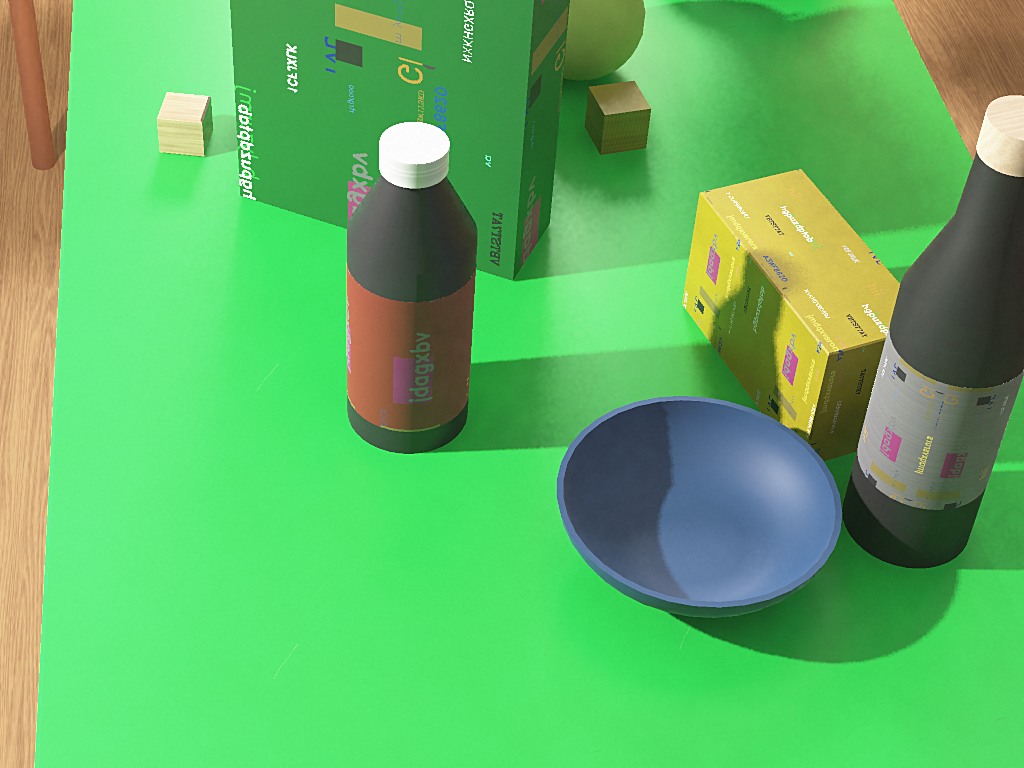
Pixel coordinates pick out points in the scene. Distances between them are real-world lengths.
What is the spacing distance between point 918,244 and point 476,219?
0.248 metres

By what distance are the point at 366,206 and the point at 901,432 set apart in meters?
0.252

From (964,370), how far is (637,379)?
208 millimetres

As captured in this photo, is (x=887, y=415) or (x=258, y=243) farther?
(x=258, y=243)

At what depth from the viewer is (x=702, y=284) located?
38.07 inches

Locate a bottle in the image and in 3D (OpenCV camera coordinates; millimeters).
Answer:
(410, 298), at (-45, -38, 839)

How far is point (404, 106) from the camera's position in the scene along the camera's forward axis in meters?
0.954

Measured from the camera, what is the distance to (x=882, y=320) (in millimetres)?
882

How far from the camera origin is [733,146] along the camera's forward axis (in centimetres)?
109.9

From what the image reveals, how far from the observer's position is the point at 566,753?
2.589ft

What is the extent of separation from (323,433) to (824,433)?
23.9 centimetres

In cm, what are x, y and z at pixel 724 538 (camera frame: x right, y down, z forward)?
(9.7, 7.1, 87.5)

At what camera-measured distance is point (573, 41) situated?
1.092 m

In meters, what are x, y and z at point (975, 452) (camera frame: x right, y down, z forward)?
(0.200, 0.030, 0.823)

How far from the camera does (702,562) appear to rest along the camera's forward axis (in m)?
0.863

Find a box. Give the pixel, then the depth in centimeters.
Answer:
[791, 304], 88.6 centimeters

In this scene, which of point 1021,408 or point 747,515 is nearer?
point 747,515

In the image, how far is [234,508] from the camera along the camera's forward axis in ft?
2.875

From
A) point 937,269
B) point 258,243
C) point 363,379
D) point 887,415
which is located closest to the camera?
point 937,269
